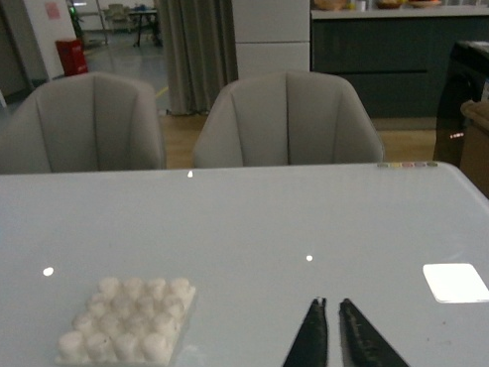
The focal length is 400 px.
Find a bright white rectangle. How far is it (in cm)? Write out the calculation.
Location: (453, 283)
Edges: (428, 283), (484, 283)
Apparent span = 484 - 428 = 56 px
Actual span ≈ 7.7 cm
Depth = focal length · actual span / apparent span = 400 · 7.7 / 56 = 55.0 cm
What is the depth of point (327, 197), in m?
0.78
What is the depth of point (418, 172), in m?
0.86
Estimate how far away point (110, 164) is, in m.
1.00
